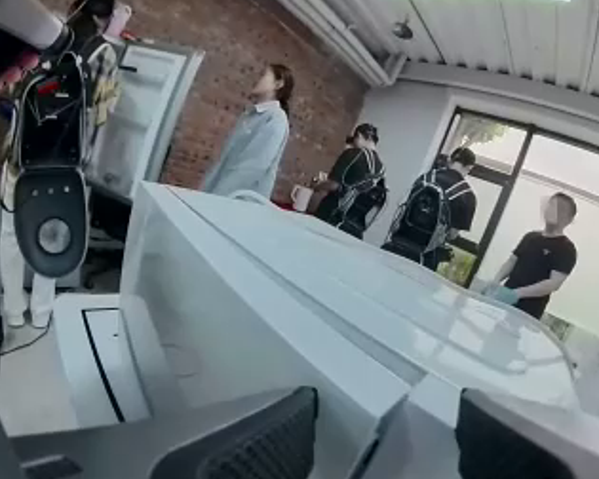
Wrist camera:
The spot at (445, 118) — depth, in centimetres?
286.1 centimetres
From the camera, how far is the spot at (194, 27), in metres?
2.096 metres
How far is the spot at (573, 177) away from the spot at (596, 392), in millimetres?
2127 millimetres
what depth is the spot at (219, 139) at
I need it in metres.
2.686 metres
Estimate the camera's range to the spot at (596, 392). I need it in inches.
51.1 inches
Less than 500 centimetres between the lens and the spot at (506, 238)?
yes
